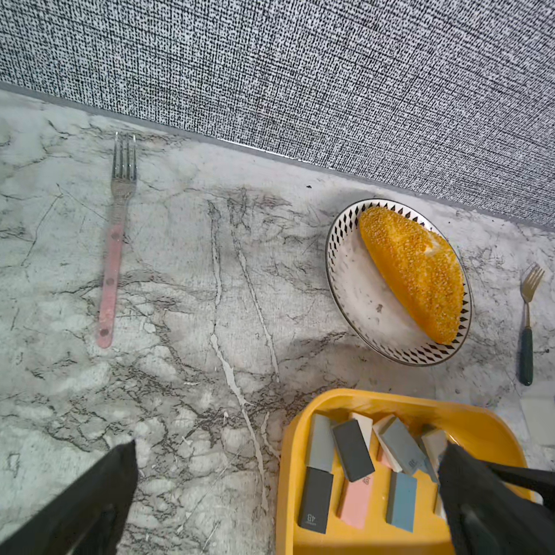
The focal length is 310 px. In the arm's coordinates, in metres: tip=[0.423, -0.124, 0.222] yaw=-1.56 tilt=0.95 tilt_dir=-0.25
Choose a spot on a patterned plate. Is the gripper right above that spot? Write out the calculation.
Patterned plate: at (374, 313)
Going straight down, the gripper lands at: (201, 445)
Offset right in the picture ~ 0.186 m
Offset up in the picture ~ 0.131 m
Picture right, in the arm's axes = (cos(yaw), sin(yaw)) = (cos(-1.56), sin(-1.56)) = (0.011, -1.000)
Picture up, in the arm's axes = (-sin(yaw), cos(yaw)) = (1.000, 0.011)
Move = offset right * picture right + offset up * picture up = 0.186 * (0.011, -1.000) + 0.131 * (1.000, 0.011) = (0.133, -0.185) m
Goal = tip + move = (0.423, -0.124) + (0.133, -0.185) = (0.556, -0.309) m
Length of the move = sqrt(0.133**2 + (-0.185)**2) = 0.228 m
Lined up (within 0.02 m)? 0.228 >= 0.02, so no
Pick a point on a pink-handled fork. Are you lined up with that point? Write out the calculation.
Pink-handled fork: at (121, 168)
Going straight down, the gripper lands at: (201, 445)
Offset right in the picture ~ -0.112 m
Offset up in the picture ~ 0.254 m
Picture right, in the arm's axes = (cos(yaw), sin(yaw)) = (cos(-1.56), sin(-1.56)) = (0.011, -1.000)
Picture up, in the arm's axes = (-sin(yaw), cos(yaw)) = (1.000, 0.011)
Move = offset right * picture right + offset up * picture up = -0.112 * (0.011, -1.000) + 0.254 * (1.000, 0.011) = (0.253, 0.115) m
Goal = tip + move = (0.423, -0.124) + (0.253, 0.115) = (0.676, -0.009) m
Length of the move = sqrt(0.253**2 + 0.115**2) = 0.278 m
Lined up (within 0.02 m)? 0.278 >= 0.02, so no
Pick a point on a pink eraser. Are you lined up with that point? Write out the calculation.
Pink eraser: at (356, 490)
Going straight down, the gripper lands at: (201, 445)
Offset right in the picture ~ 0.141 m
Offset up in the picture ~ -0.035 m
Picture right, in the arm's axes = (cos(yaw), sin(yaw)) = (cos(-1.56), sin(-1.56)) = (0.011, -1.000)
Picture up, in the arm's axes = (-sin(yaw), cos(yaw)) = (1.000, 0.011)
Move = offset right * picture right + offset up * picture up = 0.141 * (0.011, -1.000) + (-0.035) * (1.000, 0.011) = (-0.033, -0.141) m
Goal = tip + move = (0.423, -0.124) + (-0.033, -0.141) = (0.390, -0.265) m
Length of the move = sqrt((-0.033)**2 + (-0.141)**2) = 0.145 m
Lined up (within 0.02 m)? 0.145 >= 0.02, so no
